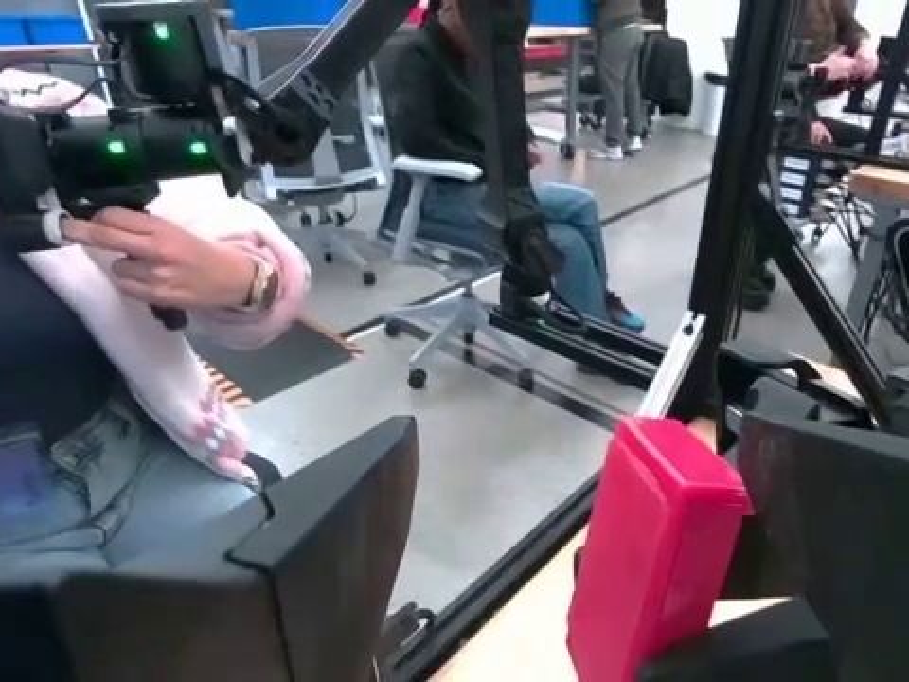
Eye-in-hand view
- how far from the red block at (x=671, y=504) are the gripper tips right now
- roughly 19 millimetres
